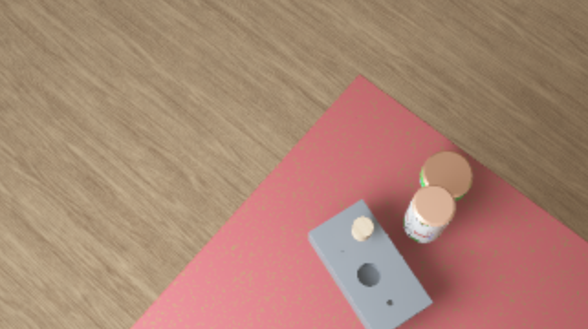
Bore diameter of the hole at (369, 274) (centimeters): 3.7
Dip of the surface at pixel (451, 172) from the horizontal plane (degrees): 0
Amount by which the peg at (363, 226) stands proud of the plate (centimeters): 3.0
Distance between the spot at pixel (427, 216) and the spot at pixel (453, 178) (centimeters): 13.8
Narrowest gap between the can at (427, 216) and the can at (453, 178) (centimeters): 1.2
